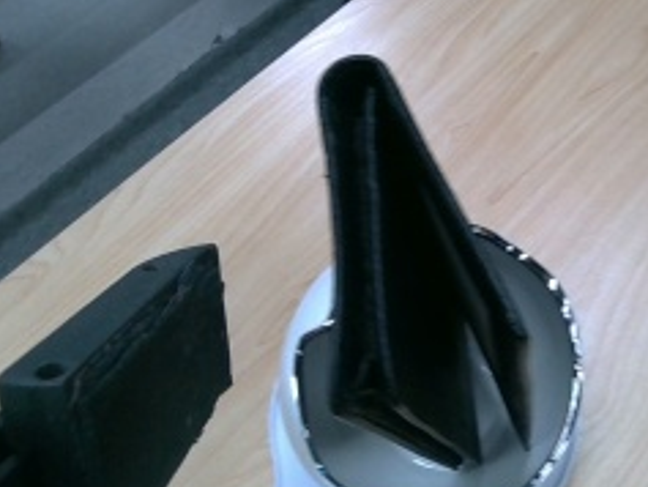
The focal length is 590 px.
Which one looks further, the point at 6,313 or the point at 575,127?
the point at 6,313

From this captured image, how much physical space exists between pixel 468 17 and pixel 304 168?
0.196 m

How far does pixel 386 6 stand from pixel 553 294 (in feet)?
1.156

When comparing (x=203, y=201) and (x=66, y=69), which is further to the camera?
(x=66, y=69)

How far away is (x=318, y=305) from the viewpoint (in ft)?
0.823

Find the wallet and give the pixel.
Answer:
(406, 277)

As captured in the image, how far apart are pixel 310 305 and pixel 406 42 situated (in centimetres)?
30.7

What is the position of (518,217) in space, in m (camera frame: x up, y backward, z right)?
(0.017, -0.374, 0.127)

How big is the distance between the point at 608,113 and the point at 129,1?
4.648 ft

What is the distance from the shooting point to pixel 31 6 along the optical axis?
161.3cm

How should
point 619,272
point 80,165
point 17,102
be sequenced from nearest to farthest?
point 619,272, point 80,165, point 17,102

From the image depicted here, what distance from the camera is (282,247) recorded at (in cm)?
40.6

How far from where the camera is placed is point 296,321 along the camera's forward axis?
0.849 ft

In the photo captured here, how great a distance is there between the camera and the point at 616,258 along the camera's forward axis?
341 mm

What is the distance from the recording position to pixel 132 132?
52.43 inches

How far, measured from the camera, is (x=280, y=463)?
32.0 centimetres

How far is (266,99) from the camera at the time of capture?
0.485 m

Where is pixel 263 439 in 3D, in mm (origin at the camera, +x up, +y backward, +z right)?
(-109, -341, -32)
